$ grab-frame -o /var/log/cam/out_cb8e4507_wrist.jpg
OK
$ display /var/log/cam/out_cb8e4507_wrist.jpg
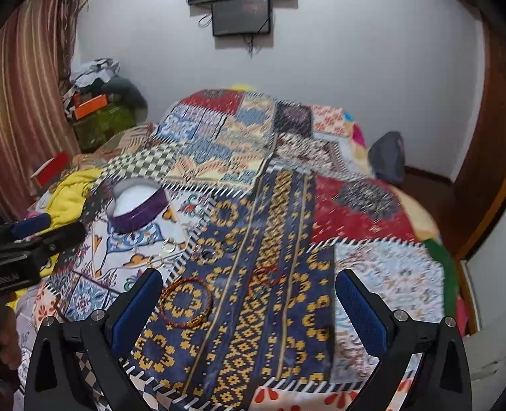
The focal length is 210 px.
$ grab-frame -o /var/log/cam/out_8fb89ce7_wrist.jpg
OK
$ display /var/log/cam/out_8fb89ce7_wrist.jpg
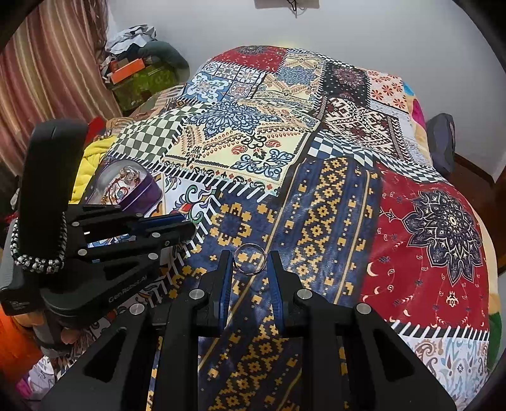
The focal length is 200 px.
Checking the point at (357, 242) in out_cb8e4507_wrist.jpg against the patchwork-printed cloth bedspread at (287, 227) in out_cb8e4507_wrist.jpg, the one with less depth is the point at (357, 242) in out_cb8e4507_wrist.jpg.
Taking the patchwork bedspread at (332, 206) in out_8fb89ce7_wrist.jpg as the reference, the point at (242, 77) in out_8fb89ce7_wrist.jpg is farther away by 0.332 metres.
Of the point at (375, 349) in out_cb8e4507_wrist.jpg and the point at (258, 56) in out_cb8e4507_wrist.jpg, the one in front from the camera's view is the point at (375, 349) in out_cb8e4507_wrist.jpg.
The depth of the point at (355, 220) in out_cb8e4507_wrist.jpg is 0.237 metres.
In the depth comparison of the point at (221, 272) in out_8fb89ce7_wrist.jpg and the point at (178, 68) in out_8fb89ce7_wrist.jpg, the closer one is the point at (221, 272) in out_8fb89ce7_wrist.jpg.
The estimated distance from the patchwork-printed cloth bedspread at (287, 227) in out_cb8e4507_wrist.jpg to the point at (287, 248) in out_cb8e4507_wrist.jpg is 0.036 metres.
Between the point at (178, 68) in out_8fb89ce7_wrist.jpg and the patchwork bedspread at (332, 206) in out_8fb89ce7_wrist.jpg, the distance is 1.799 metres.
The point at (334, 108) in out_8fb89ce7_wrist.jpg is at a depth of 0.403 metres.
